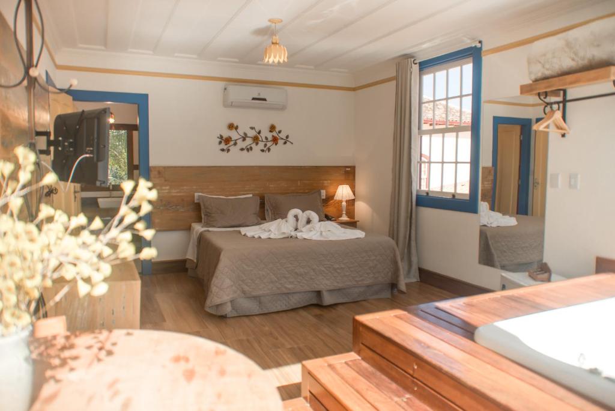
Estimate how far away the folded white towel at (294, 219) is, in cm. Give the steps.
Edge pixels: (294, 208), (294, 231)
Actual size ≈ 23.6 cm
Size in the image = 231 − 208 = 23 px
Focal length ≈ 470 px
Depth = focal length × actual size / size in the image = 470 × 23.6 / 23 = 482.3 cm
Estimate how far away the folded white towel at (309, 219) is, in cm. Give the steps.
Edge pixels: (298, 220), (319, 220)
Actual size ≈ 21.9 cm
Size in the image = 319 − 298 = 21 px
Depth = focal length × actual size / size in the image = 470 × 21.9 / 21 = 490.1 cm
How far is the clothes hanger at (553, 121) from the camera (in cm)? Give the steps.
Edge pixels: (533, 125), (569, 130)
Actual size ≈ 27.6 cm
Size in the image = √((569 − 533)² + (130 − 125)²) = 36 px
Depth = focal length × actual size / size in the image = 470 × 27.6 / 36 = 360.3 cm
